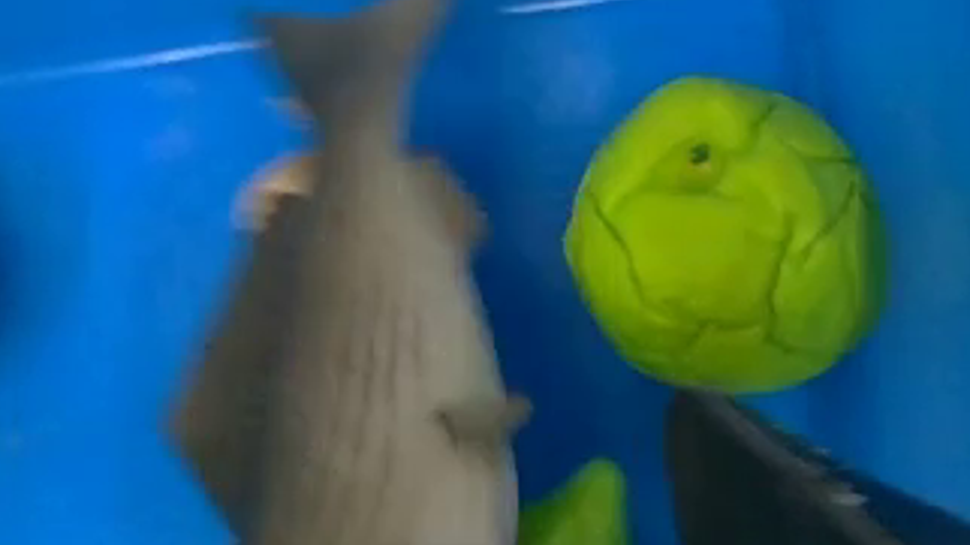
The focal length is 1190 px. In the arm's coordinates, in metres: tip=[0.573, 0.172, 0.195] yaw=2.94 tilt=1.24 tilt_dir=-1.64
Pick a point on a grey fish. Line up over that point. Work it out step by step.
Grey fish: at (344, 420)
Where the gripper would land: (494, 506)
Offset right in the picture ≈ -0.026 m
Offset up in the picture ≈ 0.016 m
Picture right, in the arm's axes = (cos(yaw), sin(yaw)) = (cos(2.94), sin(2.94)) = (-0.980, 0.200)
Picture up, in the arm's axes = (-sin(yaw), cos(yaw)) = (-0.200, -0.980)
Move = offset right · picture right + offset up · picture up = -0.026 · (-0.980, 0.200) + 0.016 · (-0.200, -0.980) = (0.022, -0.021) m
New position = tip + move = (0.573, 0.172) + (0.022, -0.021) = (0.595, 0.151) m
Distance to move = √(0.022² + (-0.021)²) = 0.030 m
Lined up before moving (within 0.02 m)? 0.030 ≥ 0.02, so no
